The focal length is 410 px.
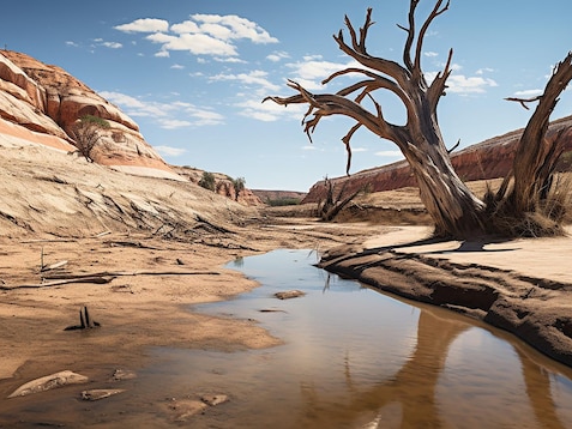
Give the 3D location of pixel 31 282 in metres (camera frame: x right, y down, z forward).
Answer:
(-2.87, 0.77, 4.44)

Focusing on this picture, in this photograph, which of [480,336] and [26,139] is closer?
[480,336]

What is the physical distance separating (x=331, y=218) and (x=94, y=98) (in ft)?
124

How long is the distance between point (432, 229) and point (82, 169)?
41.8 ft

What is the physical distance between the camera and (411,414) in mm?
2051

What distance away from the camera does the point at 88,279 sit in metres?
4.70

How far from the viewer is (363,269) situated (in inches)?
265

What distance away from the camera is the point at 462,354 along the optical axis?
3.10m

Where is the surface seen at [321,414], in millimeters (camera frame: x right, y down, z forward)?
(171, 965, 1999)

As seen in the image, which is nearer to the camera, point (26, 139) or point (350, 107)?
point (350, 107)

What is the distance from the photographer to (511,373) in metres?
2.71

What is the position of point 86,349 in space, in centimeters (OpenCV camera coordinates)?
(-134, 91, 267)

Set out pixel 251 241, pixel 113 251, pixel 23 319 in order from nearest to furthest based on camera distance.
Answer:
pixel 23 319, pixel 113 251, pixel 251 241

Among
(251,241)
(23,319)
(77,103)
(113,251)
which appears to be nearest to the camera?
(23,319)

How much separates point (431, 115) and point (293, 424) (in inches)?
316

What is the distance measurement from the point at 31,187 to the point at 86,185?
9.04ft

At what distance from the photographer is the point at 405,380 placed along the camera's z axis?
2523 mm

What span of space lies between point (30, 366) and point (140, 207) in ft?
32.8

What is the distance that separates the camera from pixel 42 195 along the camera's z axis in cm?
899

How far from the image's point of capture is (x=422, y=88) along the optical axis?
897 centimetres

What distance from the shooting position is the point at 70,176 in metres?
12.5

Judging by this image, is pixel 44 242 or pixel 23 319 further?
pixel 44 242

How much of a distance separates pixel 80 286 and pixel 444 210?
657cm
